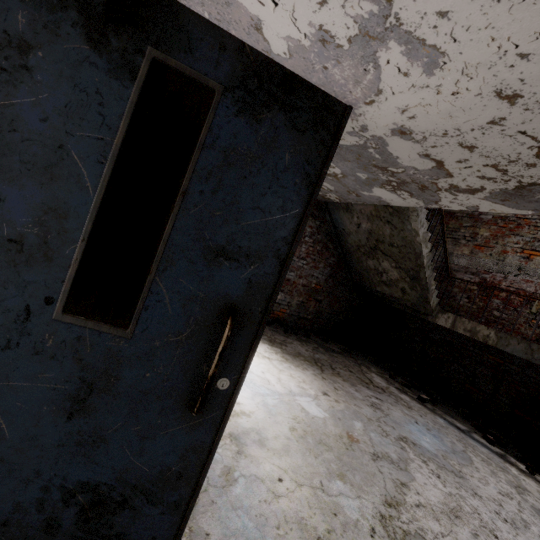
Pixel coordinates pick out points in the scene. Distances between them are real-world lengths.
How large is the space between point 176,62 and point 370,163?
3.36 metres

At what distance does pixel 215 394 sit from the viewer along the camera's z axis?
42.2 inches

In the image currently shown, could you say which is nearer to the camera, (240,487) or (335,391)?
(240,487)

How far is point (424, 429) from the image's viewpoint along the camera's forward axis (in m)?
3.93

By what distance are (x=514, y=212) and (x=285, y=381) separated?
12.2 ft

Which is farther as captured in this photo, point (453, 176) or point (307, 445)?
point (453, 176)

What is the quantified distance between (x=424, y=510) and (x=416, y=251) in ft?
13.3

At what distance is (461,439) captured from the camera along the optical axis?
412 cm

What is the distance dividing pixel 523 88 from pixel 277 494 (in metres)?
3.25

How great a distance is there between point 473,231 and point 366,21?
24.6 ft

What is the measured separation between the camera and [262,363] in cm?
402

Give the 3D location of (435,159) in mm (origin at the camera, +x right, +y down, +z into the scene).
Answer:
(1845, -1234, 3004)

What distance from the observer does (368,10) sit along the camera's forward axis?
171cm

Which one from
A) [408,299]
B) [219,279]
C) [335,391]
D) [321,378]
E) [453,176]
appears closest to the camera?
[219,279]

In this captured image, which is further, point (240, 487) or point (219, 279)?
point (240, 487)

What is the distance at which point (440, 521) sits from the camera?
2.24 metres

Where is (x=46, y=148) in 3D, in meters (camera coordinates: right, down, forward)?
(-0.69, -0.37, 0.83)

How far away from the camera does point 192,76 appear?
2.93ft

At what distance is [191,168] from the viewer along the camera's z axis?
3.06 ft

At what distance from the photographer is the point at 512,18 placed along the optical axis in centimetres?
146

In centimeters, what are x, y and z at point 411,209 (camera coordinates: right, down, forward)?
(246, -105, 470)

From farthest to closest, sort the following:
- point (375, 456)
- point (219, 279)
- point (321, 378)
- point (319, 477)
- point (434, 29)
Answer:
point (321, 378), point (375, 456), point (319, 477), point (434, 29), point (219, 279)

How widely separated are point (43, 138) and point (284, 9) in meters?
2.00
